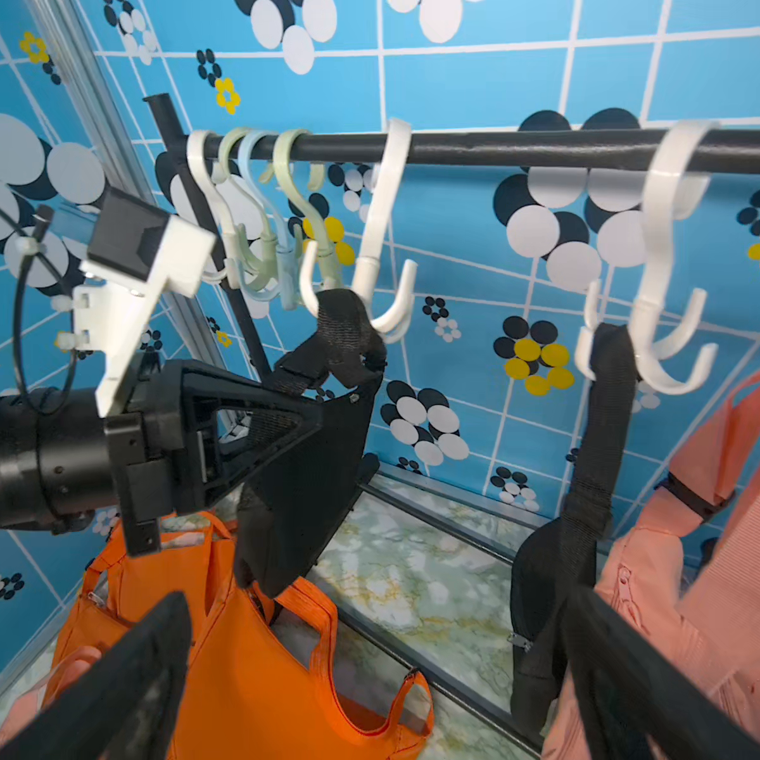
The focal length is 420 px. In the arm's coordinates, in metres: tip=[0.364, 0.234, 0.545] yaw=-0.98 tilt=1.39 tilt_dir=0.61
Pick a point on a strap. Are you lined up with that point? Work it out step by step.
Strap: pixel (743, 603)
Going straight down, the gripper lands: below the image
Offset right in the image ≈ 0.180 m
Offset up in the image ≈ 0.064 m
Image right, in the arm's axes = (cos(yaw), sin(yaw)) = (cos(-0.98), sin(-0.98)) = (0.557, -0.830)
Image up, in the arm's axes = (-sin(yaw), cos(yaw)) = (0.830, 0.557)
Move = offset right × image right + offset up × image up = 0.180 × (0.557, -0.830) + 0.064 × (0.830, 0.557) = (0.153, -0.114) m
Target = tip + move = (0.364, 0.234) + (0.153, -0.114) = (0.517, 0.120) m
Distance to move = √(0.153² + (-0.114)²) = 0.191 m
Lined up (within 0.02 m)? 0.191 ≥ 0.02, so no
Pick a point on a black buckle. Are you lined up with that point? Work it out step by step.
Black buckle: pixel (671, 484)
Going straight down, the gripper lands: below the image
Offset right in the image ≈ 0.239 m
Offset up in the image ≈ 0.195 m
Image right, in the arm's axes = (cos(yaw), sin(yaw)) = (cos(-0.98), sin(-0.98)) = (0.557, -0.830)
Image up, in the arm's axes = (-sin(yaw), cos(yaw)) = (0.830, 0.557)
Move = offset right × image right + offset up × image up = 0.239 × (0.557, -0.830) + 0.195 × (0.830, 0.557) = (0.295, -0.090) m
Target = tip + move = (0.364, 0.234) + (0.295, -0.090) = (0.659, 0.144) m
Distance to move = √(0.295² + (-0.090)²) = 0.308 m
Lined up (within 0.02 m)? 0.308 ≥ 0.02, so no
